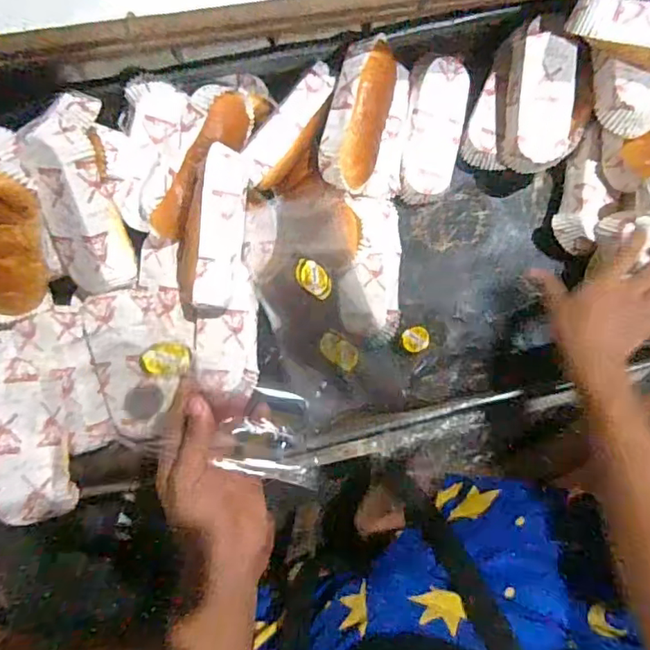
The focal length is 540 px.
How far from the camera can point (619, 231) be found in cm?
49.9

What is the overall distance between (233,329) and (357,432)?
0.164m

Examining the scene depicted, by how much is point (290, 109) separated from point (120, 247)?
199mm

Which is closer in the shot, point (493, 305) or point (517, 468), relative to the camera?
point (517, 468)

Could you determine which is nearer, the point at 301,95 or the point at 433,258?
the point at 301,95

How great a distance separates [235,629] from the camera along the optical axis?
0.356 m

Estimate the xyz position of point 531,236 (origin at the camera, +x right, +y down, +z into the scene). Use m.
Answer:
(0.227, -0.097, 0.580)

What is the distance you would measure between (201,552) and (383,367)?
266 mm

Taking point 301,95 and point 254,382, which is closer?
point 301,95

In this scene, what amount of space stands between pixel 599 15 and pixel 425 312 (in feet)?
1.020

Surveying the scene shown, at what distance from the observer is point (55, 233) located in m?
0.492

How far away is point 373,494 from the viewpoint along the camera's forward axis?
24.21 inches

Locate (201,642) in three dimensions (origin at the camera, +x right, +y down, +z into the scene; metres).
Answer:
(-0.073, 0.190, 0.339)

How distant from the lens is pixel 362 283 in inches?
21.03

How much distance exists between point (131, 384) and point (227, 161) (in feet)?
0.727

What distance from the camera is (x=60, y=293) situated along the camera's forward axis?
0.536 meters

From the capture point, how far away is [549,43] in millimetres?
498

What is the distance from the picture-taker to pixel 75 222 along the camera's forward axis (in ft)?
1.549

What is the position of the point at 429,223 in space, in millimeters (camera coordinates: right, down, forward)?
(116, -111, 584)

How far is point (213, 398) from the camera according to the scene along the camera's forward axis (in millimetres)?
537

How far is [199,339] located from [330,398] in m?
0.144
